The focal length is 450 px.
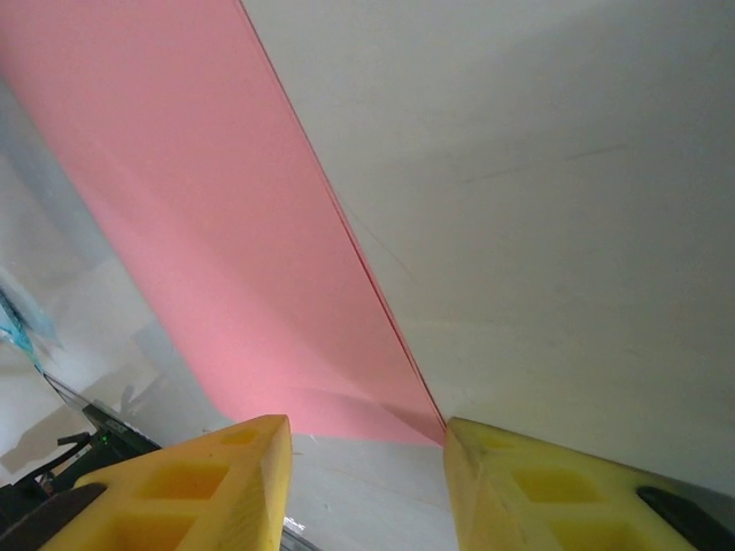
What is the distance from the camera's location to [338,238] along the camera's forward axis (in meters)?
0.078

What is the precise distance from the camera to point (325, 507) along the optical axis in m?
0.173

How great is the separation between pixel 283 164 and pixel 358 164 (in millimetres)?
17

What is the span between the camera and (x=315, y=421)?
13.1 centimetres

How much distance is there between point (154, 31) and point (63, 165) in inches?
3.45

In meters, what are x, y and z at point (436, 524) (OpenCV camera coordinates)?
(0.019, 0.067, 0.120)

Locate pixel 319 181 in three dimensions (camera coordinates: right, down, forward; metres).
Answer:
(-0.007, -0.015, 0.073)

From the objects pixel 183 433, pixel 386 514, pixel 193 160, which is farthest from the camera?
pixel 183 433

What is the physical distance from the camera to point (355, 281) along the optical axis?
8.2 cm

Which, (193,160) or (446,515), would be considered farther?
(446,515)

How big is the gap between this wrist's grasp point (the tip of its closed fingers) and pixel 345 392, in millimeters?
18

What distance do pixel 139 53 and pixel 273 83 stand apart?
36mm

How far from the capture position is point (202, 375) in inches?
6.92

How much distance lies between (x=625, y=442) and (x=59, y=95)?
0.146 metres

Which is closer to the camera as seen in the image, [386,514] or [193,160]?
[193,160]

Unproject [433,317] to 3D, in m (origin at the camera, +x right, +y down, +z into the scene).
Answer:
(0.011, 0.007, 0.075)

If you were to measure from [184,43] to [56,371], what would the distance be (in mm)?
552

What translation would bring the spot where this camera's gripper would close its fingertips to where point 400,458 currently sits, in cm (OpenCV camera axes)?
(0.7, 1.2, 1.7)

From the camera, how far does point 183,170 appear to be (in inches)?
3.85

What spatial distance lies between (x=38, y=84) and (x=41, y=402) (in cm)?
68.2

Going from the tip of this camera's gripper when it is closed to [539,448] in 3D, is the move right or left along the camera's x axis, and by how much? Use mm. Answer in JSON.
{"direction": "right", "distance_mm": 28}

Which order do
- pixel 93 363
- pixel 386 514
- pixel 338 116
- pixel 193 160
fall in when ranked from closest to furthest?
pixel 338 116, pixel 193 160, pixel 386 514, pixel 93 363

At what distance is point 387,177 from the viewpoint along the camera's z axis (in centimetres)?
6.4

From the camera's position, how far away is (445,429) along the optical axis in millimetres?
92

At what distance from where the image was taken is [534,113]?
4.7 centimetres

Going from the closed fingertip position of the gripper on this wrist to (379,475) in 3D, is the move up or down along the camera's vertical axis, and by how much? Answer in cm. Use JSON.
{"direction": "down", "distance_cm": 2.2}
